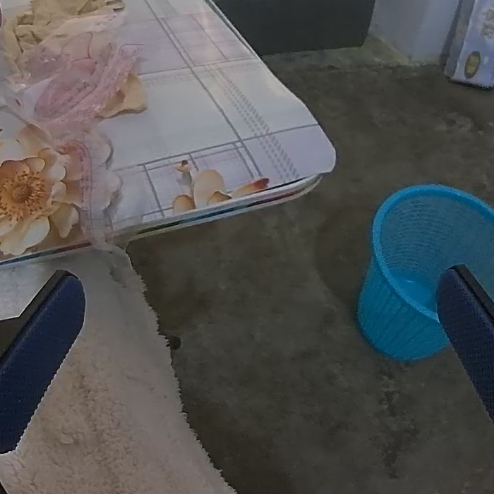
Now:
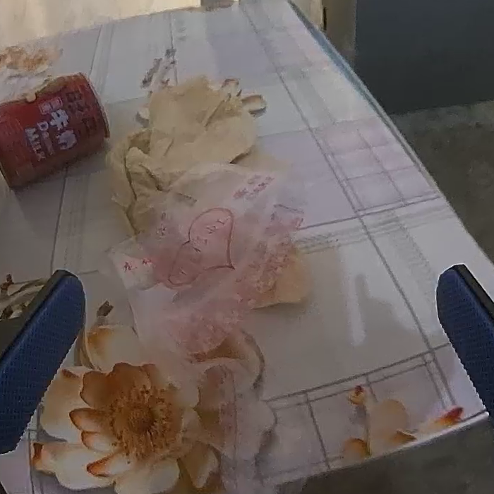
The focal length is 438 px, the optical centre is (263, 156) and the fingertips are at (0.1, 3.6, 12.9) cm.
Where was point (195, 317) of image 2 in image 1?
[62, 118]
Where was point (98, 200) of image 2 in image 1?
out of view
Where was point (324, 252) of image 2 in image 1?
[161, 85]
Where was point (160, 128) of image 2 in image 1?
[41, 13]
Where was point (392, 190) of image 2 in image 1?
[217, 53]
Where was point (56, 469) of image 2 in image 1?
out of view
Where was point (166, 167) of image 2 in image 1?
[46, 29]
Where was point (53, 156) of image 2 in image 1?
out of view
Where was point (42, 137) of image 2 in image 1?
out of view
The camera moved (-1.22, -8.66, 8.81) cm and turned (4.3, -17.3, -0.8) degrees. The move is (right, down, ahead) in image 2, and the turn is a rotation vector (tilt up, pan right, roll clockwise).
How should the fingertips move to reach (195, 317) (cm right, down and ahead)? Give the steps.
In image 1: (62, 118)
Lens distortion: too large to triangulate
Depth by eye ≈ 22.1 cm
Right of the camera ≈ -3.7 cm
Down from the camera ≈ 8.6 cm
From the fingertips = (right, down, depth) − fingertips = (-3.7, 8.6, 22.1) − (0.1, 3.6, 12.9) = (-3.8, 5.0, 9.2) cm
Is that point where the fingertips would close? no
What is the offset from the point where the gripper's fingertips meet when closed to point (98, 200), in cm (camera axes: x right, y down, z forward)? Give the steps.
In image 1: out of view, so can't triangulate
Depth by eye ≈ 30.8 cm
Right of the camera ≈ -12.3 cm
Down from the camera ≈ 3.3 cm
From the fingertips = (right, down, depth) − fingertips = (-12.3, 3.3, 30.8) − (0.1, 3.6, 12.9) = (-12.4, -0.3, 17.9) cm
Is that point where the fingertips would close? no
